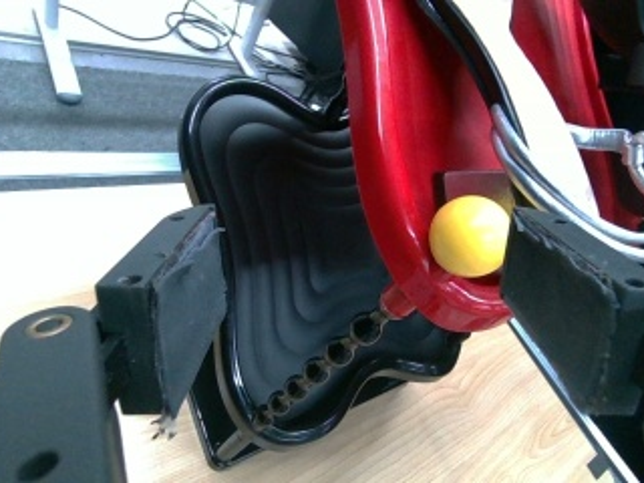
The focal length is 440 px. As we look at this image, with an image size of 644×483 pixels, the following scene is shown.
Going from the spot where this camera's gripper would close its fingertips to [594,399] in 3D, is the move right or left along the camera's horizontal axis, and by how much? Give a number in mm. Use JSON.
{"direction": "right", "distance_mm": 35}

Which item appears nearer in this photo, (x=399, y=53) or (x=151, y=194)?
(x=399, y=53)

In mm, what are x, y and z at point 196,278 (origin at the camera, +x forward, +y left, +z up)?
(92, 26, -8)

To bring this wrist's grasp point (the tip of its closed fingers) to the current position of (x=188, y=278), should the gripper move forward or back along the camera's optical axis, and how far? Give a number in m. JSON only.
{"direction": "back", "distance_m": 0.023}

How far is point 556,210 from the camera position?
0.137 m

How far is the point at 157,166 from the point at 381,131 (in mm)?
1340

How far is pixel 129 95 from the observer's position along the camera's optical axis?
153.5 cm

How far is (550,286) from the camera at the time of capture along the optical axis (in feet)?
0.288

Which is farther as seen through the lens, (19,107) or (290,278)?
(19,107)

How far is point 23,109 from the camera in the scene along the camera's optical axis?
51.01 inches

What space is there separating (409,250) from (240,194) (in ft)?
0.683

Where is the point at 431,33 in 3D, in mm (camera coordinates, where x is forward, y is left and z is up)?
(217, -55, 105)

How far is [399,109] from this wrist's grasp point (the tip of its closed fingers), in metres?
0.105

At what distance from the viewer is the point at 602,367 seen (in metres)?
0.074

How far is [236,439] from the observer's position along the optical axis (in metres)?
0.363

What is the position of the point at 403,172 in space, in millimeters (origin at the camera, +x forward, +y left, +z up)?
(182, -34, 29)

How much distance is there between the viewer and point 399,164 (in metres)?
0.182

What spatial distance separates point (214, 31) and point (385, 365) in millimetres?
2019

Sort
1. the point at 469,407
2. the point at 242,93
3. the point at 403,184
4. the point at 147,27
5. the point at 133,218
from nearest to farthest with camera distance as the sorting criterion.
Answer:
the point at 403,184 < the point at 242,93 < the point at 133,218 < the point at 469,407 < the point at 147,27

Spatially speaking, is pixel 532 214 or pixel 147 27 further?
pixel 147 27

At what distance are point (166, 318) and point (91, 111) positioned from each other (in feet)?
5.150

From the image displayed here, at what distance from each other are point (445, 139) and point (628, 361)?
15.9 centimetres

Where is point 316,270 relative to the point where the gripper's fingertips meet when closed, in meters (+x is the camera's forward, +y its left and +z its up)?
(0.284, 0.018, -0.024)

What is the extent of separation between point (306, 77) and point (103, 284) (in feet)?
7.333

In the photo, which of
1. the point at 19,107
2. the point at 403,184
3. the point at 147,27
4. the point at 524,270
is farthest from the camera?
the point at 147,27

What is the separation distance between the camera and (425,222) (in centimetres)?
18.4

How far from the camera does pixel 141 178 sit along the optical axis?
1342 millimetres
